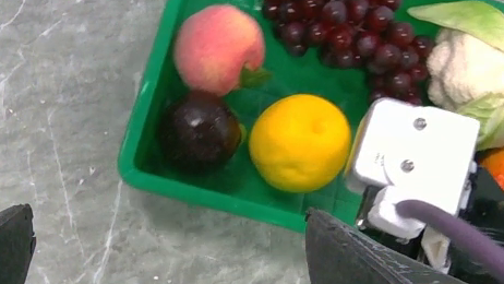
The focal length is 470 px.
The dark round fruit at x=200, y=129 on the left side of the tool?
No

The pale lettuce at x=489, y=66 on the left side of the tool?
No

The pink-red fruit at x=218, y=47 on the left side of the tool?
No

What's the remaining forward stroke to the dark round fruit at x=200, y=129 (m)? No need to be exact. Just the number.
0.15

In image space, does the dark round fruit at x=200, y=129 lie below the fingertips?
No

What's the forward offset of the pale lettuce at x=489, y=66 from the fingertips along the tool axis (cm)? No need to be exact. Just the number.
20

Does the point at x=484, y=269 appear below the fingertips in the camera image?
Yes

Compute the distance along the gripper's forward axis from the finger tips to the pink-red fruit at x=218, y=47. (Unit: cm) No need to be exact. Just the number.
20

